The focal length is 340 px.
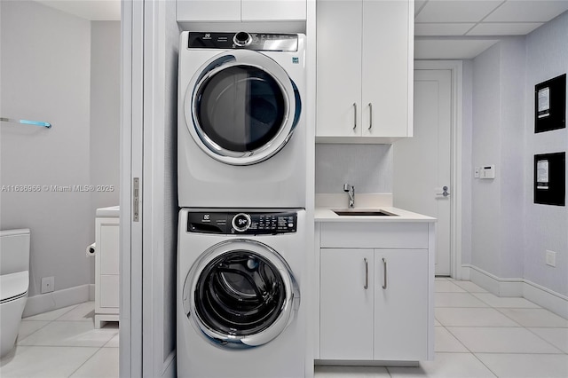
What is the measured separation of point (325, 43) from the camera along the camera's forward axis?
2076mm

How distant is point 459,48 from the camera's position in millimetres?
3225

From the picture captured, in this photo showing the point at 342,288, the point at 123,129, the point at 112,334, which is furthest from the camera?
the point at 112,334

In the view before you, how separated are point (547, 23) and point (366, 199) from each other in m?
2.12

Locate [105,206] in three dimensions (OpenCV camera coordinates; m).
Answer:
(-1.48, 0.14, 2.81)

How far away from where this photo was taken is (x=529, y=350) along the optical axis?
2.08m

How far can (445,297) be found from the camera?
301cm

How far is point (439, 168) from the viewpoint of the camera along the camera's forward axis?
3.54 m

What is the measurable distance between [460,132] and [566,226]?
4.26 feet

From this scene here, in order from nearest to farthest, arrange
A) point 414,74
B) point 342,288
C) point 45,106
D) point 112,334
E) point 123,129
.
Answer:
point 123,129 < point 342,288 < point 112,334 < point 45,106 < point 414,74

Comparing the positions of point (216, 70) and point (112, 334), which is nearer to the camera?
point (216, 70)

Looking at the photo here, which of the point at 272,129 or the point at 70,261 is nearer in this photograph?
the point at 272,129

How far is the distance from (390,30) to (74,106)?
8.01ft

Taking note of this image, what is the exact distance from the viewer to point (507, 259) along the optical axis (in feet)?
9.98

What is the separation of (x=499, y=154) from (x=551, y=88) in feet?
2.08

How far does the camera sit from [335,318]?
5.93ft

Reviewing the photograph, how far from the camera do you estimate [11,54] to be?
2.50 metres

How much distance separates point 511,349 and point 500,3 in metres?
2.40

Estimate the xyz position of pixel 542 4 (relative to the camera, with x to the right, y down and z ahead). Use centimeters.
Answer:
(191, -136, 251)

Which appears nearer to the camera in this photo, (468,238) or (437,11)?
(437,11)

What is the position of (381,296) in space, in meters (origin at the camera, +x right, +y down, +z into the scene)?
(0.52, 0.57, 1.80)

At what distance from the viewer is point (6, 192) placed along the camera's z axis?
8.02 ft

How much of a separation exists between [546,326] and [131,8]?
10.7ft
